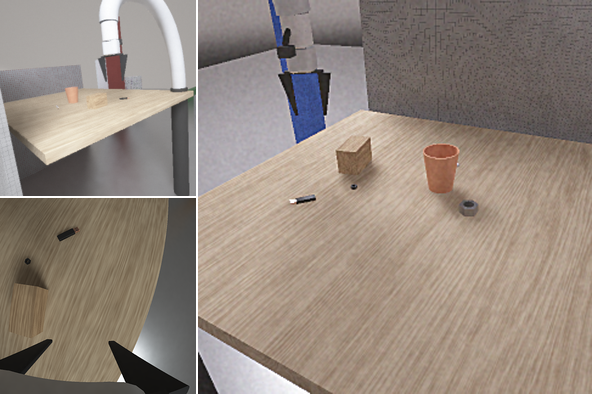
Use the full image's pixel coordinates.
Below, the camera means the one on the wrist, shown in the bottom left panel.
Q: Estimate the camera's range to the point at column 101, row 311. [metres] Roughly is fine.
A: 0.26 m
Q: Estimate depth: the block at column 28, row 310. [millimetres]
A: 190 mm
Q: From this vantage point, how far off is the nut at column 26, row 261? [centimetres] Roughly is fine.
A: 25 cm
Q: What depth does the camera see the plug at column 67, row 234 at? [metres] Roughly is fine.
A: 0.26 m
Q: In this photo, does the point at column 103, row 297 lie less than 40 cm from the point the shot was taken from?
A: yes
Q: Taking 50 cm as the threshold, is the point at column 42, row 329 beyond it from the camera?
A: no
